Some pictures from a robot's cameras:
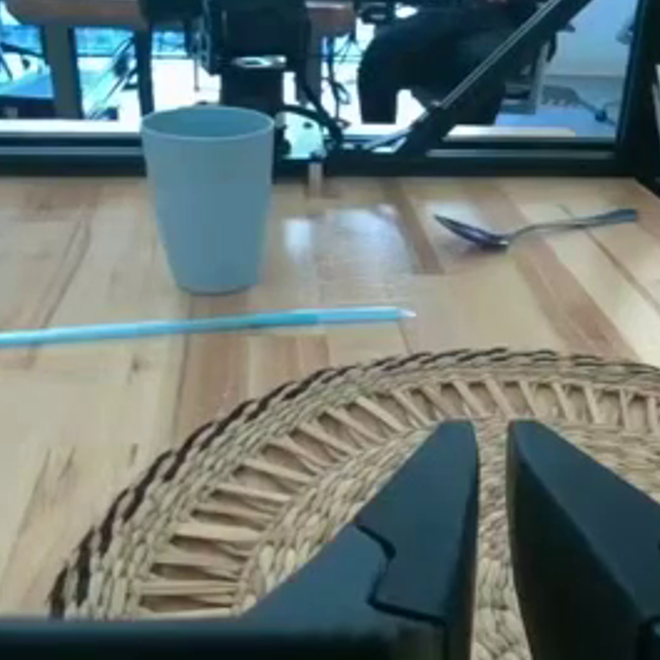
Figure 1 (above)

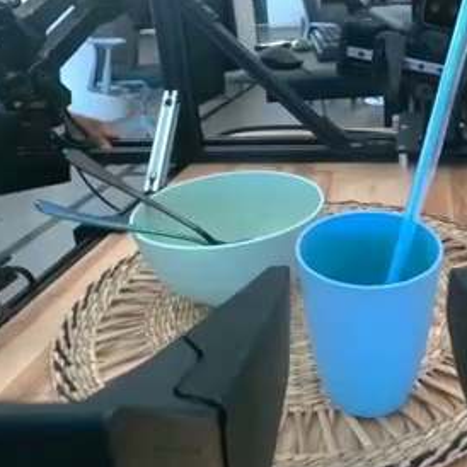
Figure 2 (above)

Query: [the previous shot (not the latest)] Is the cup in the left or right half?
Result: left
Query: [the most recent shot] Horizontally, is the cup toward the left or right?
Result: right
